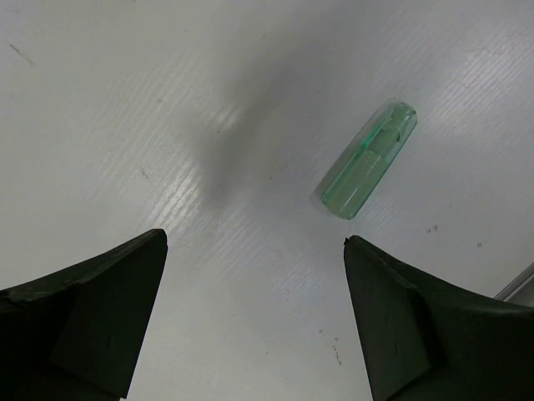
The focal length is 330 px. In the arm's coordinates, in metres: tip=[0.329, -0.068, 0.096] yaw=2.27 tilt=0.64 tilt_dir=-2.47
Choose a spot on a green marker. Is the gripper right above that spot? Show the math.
Green marker: pixel (351, 180)
Spot straight below the gripper: (257, 198)
Error right in the picture ≈ 0.063 m
Error up in the picture ≈ 0.015 m
Picture right, in the arm's axes = (cos(yaw), sin(yaw)) = (cos(2.27), sin(2.27)) = (-0.644, 0.765)
Picture up, in the arm's axes = (-sin(yaw), cos(yaw)) = (-0.765, -0.644)
Move = error right * picture right + error up * picture up = 0.063 * (-0.644, 0.765) + 0.015 * (-0.765, -0.644) = (-0.052, 0.039) m
New position = tip + move = (0.329, -0.068) + (-0.052, 0.039) = (0.277, -0.029) m
Distance to move = sqrt((-0.052)^2 + 0.039^2) = 0.065 m
Lined up (within 0.02 m)? 0.065 >= 0.02, so no
